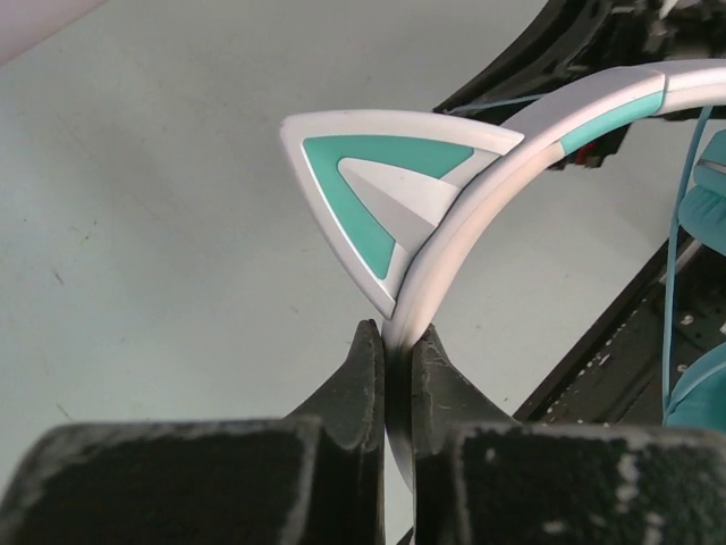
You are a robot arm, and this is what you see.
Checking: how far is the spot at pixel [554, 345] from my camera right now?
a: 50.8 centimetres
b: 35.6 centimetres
a: 50.8 centimetres
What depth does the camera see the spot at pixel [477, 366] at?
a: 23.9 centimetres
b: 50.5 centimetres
b: 50.5 centimetres
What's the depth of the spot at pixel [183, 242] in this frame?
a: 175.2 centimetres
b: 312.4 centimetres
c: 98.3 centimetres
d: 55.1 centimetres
d: 55.1 centimetres
